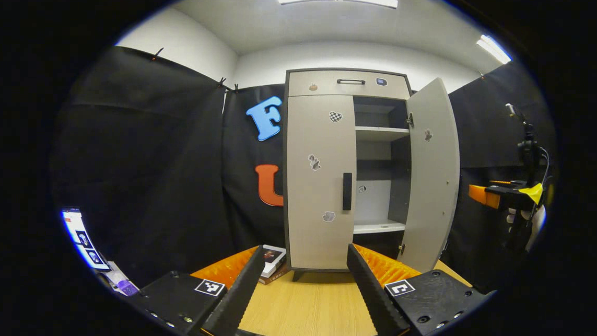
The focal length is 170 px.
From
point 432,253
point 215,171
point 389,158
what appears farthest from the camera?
point 215,171

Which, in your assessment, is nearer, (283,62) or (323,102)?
(323,102)

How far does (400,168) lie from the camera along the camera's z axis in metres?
0.682

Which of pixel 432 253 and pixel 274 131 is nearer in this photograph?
pixel 432 253

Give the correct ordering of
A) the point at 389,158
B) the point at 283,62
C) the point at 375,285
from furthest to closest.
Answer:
1. the point at 283,62
2. the point at 389,158
3. the point at 375,285

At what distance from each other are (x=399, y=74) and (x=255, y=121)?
96.1 cm

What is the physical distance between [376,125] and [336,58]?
3.893 ft

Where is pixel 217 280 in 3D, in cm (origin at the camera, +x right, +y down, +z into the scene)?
(-5.7, 8.5, 7.8)

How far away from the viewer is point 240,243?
110.7 cm

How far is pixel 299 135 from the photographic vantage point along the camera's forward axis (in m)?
0.597

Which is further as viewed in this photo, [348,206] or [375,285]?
[348,206]

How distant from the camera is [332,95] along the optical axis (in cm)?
58.7

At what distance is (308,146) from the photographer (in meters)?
0.592

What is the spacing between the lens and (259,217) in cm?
110.5

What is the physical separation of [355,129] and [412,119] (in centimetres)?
24.6

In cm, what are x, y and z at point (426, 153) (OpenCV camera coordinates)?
(42.6, -6.3, 43.9)

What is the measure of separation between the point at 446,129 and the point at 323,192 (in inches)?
18.75

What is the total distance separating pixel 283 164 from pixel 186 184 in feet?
2.077

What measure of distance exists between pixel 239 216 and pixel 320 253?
2.415 ft

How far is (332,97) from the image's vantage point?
58.7cm

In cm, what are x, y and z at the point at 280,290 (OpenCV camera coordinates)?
(-9.7, 64.7, 58.0)

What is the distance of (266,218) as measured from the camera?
1102 millimetres

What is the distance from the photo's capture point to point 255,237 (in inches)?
43.73
